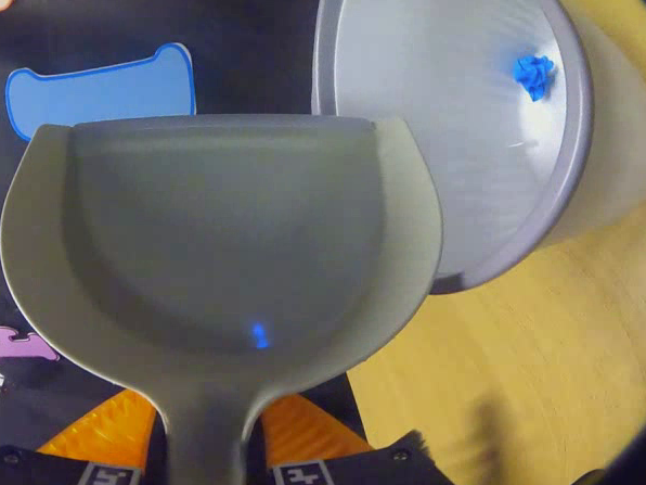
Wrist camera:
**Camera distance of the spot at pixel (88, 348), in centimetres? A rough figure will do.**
~10 cm

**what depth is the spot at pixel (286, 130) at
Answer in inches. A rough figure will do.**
~7 in

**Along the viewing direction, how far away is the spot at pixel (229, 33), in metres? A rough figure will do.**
~0.34 m

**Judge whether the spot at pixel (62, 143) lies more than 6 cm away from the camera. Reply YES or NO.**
YES

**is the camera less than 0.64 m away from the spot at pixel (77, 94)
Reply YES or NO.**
YES

